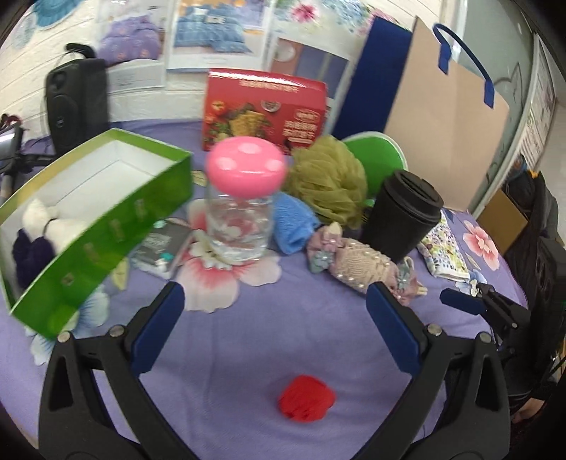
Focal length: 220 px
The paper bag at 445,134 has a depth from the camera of 13.2 inches.
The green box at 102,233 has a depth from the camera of 6.5 inches.
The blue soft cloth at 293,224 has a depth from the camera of 9.1 inches.
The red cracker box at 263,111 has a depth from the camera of 14.7 inches.
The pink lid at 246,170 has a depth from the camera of 6.3 inches.
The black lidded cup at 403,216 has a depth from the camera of 8.1 inches.
